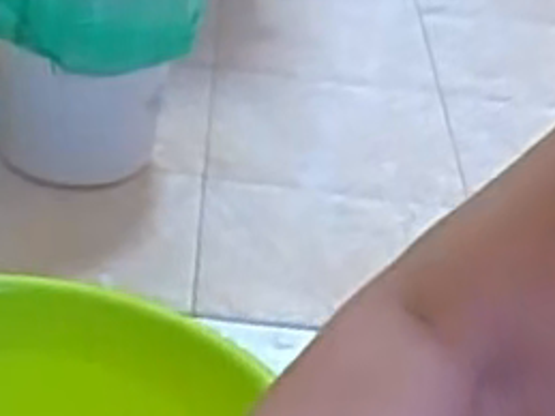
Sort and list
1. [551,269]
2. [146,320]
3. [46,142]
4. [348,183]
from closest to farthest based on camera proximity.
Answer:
[551,269] → [146,320] → [46,142] → [348,183]

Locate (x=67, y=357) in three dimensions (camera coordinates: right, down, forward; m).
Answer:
(-0.115, 0.082, 0.702)

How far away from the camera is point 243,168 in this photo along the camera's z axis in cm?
145.8

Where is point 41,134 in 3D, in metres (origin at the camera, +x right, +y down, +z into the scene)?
(-0.241, -0.076, 1.312)

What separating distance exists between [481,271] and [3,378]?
1.365 ft

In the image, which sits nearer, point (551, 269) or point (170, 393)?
point (551, 269)

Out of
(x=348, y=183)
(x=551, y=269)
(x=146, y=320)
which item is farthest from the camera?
(x=348, y=183)

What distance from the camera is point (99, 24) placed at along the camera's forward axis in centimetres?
122.6

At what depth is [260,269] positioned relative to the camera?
4.399 ft

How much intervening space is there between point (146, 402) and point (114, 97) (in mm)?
644

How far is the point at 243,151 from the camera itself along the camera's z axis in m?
1.490

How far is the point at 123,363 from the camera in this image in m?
0.718

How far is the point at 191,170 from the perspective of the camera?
58.91 inches

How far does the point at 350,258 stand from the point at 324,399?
3.458 ft

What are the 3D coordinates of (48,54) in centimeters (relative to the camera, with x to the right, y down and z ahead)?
(-22.2, -14.9, 124.2)

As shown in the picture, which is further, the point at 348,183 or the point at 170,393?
the point at 348,183

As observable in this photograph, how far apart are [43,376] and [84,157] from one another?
2.208ft

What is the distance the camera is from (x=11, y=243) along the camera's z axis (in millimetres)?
1412

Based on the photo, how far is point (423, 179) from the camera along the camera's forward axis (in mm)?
1543

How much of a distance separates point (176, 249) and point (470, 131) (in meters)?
0.439

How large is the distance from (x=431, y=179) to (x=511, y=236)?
121.5cm

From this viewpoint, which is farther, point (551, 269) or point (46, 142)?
point (46, 142)

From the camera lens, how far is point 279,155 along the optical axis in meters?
1.498
